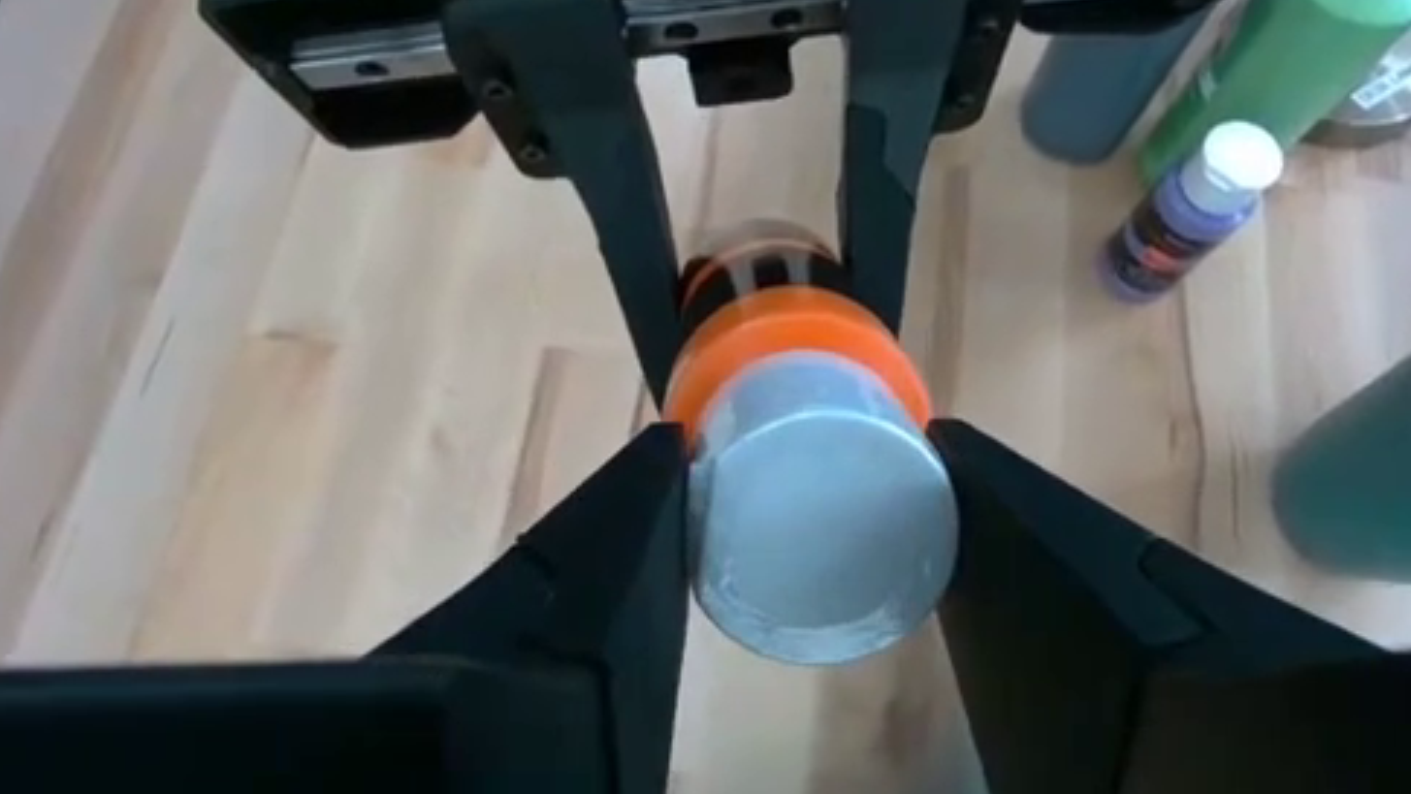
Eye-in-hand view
[request] If paint floods the photo upward from the bottom, does the small purple bottle seen at [1197, 205] stay clear of it longer than the teal cup?
[reply] yes
[request] Sweeping your eyes across from the left edge, would the small purple bottle seen at [1197, 205] be seen after or before the midpoint?
[reply] after
